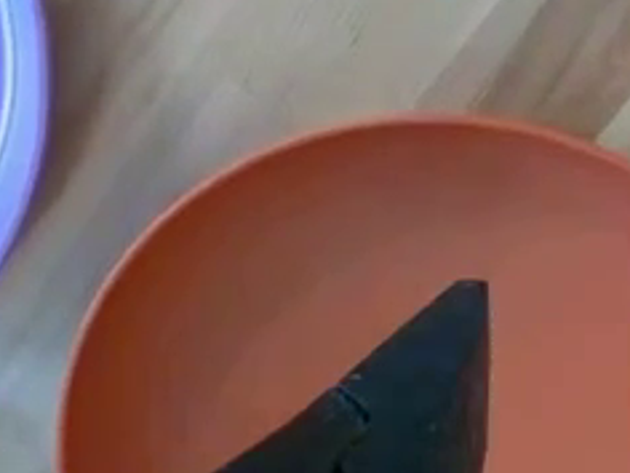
### Can you tell how far pixel [126, 407] is from the camera?
A. 9 cm
B. 15 cm
C. 25 cm
C

### Can you tell how far pixel [391, 70] is from the camera?
A. 23 cm
B. 5 cm
C. 11 cm
D. 2 cm
A

### Can you tell how far pixel [142, 348] is from the camera?
A. 2 cm
B. 11 cm
C. 25 cm
D. 5 cm
C

